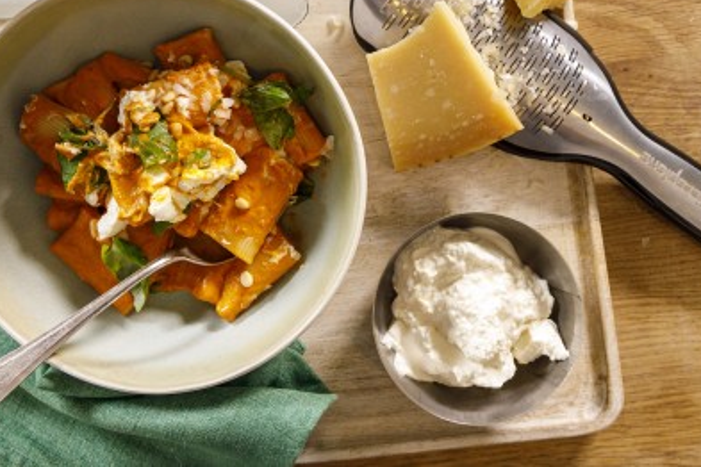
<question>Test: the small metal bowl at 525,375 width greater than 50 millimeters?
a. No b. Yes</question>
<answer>b</answer>
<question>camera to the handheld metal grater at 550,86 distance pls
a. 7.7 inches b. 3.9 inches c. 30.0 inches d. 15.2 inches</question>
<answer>c</answer>
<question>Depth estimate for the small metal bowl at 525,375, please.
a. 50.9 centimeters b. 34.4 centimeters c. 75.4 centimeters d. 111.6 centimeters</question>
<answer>c</answer>
